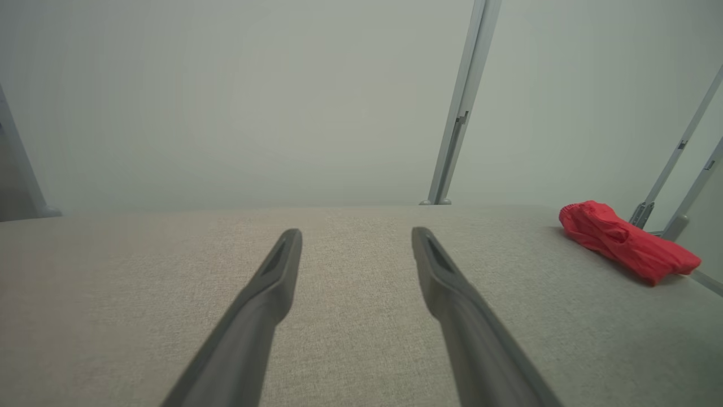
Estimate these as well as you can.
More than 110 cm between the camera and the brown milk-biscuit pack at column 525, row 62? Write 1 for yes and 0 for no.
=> Can't see any brown milk-biscuit pack.
